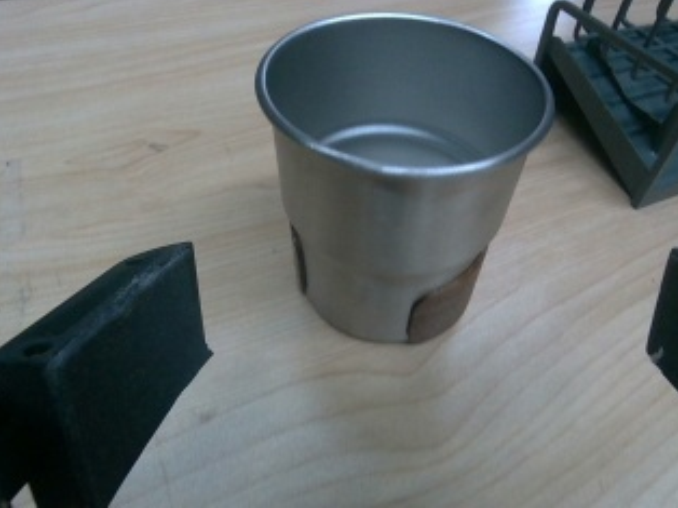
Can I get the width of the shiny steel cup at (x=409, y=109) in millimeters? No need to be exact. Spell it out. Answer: sixty-eight millimetres
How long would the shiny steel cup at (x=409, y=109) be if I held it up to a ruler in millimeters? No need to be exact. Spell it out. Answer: one hundred two millimetres
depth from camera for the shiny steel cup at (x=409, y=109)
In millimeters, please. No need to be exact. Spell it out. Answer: one hundred sixty-nine millimetres
